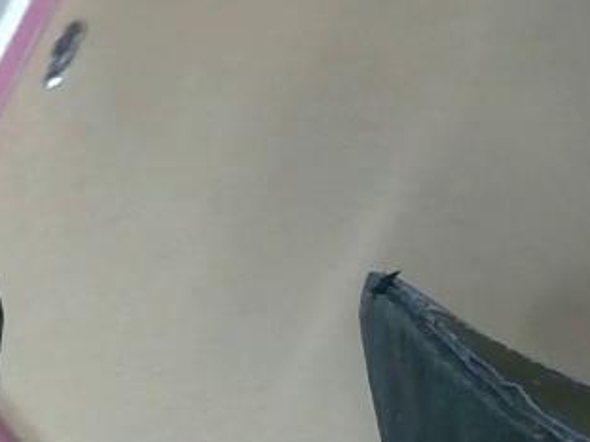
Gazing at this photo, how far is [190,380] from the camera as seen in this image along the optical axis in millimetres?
247

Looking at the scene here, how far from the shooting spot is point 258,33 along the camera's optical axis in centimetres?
24.3

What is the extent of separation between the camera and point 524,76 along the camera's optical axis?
0.21 metres

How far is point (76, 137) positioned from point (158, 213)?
0.04 metres

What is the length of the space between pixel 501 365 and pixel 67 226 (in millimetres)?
190

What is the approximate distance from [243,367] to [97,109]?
0.10 metres

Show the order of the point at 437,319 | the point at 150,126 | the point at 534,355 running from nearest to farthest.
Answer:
the point at 437,319, the point at 534,355, the point at 150,126

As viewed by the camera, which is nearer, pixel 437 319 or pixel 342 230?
pixel 437 319

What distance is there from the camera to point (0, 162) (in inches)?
11.01

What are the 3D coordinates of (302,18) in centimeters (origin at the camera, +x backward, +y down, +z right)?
(-23.7, -5.9, 0.1)

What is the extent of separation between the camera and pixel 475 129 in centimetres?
21.4

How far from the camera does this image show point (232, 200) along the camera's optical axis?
24.5cm

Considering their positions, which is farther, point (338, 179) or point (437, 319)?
point (338, 179)

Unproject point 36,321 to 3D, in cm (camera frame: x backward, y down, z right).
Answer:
(-26.8, 3.4, -8.7)

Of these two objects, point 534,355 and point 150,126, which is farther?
point 150,126

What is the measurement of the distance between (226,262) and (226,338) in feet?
0.07

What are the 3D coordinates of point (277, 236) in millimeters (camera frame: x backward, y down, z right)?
(-237, 4, -6)

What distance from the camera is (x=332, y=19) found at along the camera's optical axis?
0.764ft

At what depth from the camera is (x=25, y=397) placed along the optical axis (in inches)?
10.56

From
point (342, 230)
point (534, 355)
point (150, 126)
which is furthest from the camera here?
point (150, 126)

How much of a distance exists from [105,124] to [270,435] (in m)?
0.11

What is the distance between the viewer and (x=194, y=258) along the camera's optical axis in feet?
0.82
